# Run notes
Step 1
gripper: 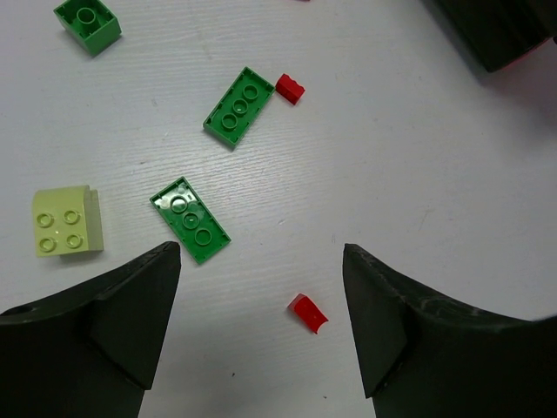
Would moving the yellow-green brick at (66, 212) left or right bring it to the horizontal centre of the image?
right
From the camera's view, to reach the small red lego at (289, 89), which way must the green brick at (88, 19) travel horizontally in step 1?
right
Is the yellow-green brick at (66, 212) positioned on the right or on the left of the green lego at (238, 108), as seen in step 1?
left
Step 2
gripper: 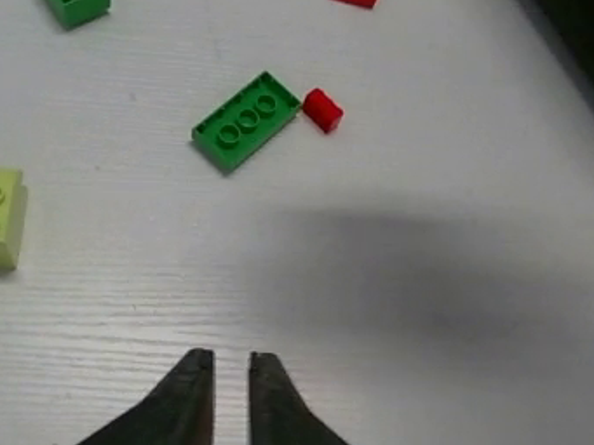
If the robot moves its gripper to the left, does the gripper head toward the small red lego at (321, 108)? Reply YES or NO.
NO
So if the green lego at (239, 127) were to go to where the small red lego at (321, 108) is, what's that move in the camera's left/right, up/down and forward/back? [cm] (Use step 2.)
right 4.9 centimeters, up 1.3 centimeters, forward 0.8 centimeters
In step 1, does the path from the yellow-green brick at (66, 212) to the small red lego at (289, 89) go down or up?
up
